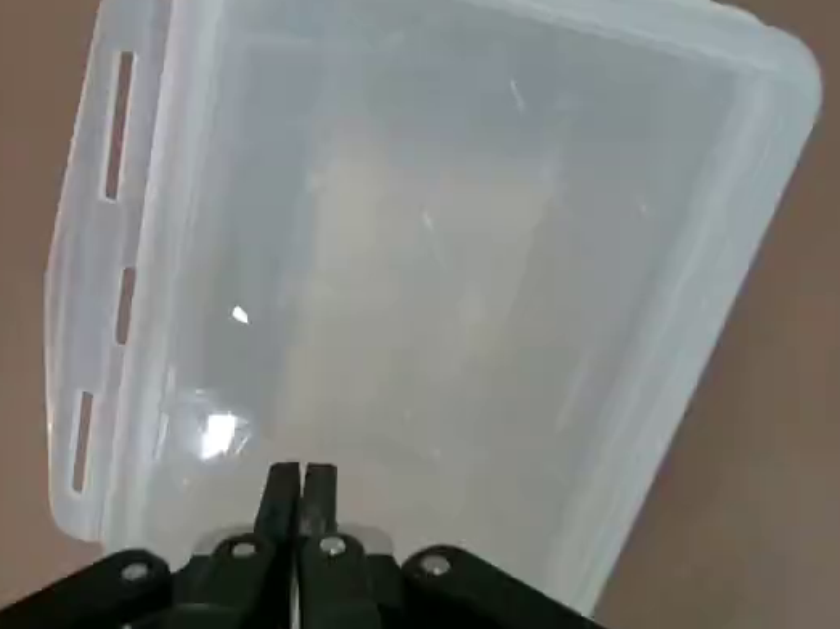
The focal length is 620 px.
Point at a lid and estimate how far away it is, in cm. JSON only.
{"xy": [468, 172], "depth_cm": 24.6}
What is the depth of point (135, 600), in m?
0.097
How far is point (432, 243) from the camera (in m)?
0.254
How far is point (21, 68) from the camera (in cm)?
26.0
